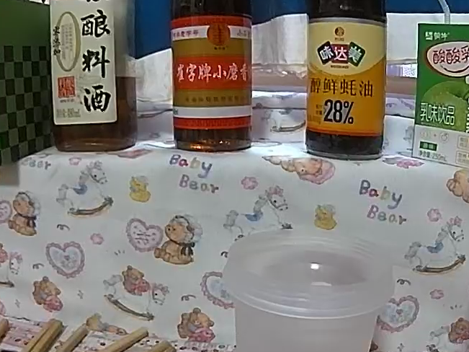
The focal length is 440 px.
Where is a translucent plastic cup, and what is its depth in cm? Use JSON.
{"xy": [307, 327], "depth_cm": 20.7}
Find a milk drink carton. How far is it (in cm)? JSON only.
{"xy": [459, 97], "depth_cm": 27.6}
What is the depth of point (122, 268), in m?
0.334
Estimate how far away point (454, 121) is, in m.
0.284
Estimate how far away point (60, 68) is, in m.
0.322
